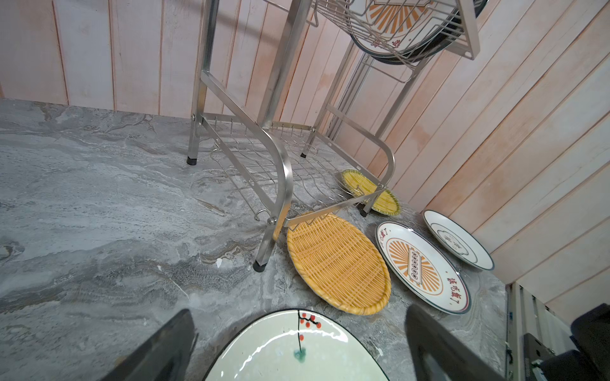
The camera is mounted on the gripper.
left or right for the yellow woven plate at (340, 265)
Right, I think.
Along the approach direction, how far is the yellow woven plate at (340, 265) past the fingertips?
Looks like 19.3cm.
